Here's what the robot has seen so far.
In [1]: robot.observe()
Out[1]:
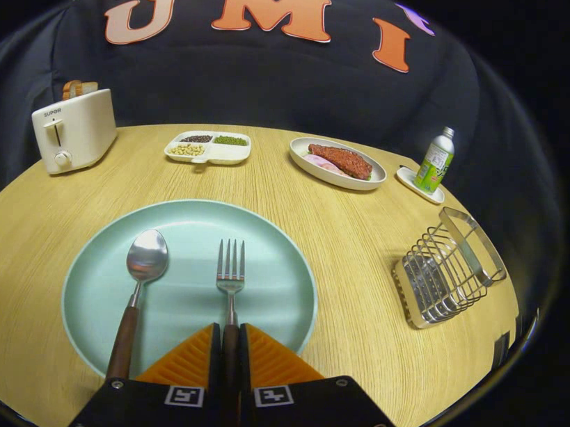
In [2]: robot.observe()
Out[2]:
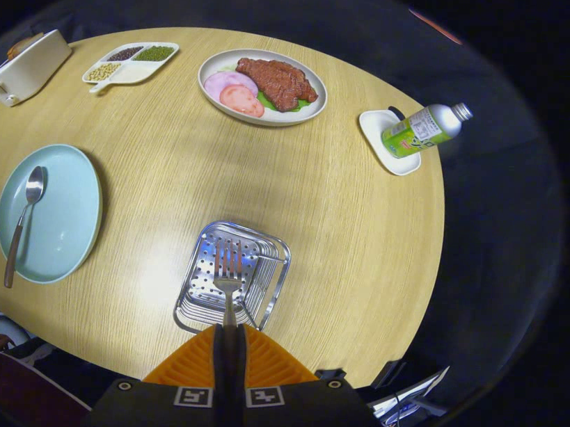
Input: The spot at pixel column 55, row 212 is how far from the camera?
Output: Roughly 18.1 centimetres.
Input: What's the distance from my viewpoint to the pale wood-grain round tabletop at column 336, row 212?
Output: Roughly 30.8 centimetres.
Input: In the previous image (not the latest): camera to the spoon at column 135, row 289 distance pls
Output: Roughly 13.9 centimetres.
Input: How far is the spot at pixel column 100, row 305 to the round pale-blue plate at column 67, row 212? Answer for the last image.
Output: Roughly 14.6 centimetres.
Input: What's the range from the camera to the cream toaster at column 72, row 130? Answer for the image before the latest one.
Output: Roughly 23.0 centimetres.
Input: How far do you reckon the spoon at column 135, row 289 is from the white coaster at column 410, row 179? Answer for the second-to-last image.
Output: Roughly 60.0 centimetres.
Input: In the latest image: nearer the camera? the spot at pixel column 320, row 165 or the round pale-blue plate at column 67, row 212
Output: The round pale-blue plate at column 67, row 212.
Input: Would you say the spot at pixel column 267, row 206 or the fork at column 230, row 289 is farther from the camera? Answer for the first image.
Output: The spot at pixel column 267, row 206.
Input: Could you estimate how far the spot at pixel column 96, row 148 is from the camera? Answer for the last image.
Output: Roughly 21.9 centimetres.
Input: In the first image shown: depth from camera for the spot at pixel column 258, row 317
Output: Roughly 15.9 centimetres.
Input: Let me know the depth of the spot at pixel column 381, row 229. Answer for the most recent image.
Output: Roughly 33.0 centimetres.
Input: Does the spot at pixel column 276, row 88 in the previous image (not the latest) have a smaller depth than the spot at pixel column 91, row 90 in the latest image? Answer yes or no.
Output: No.
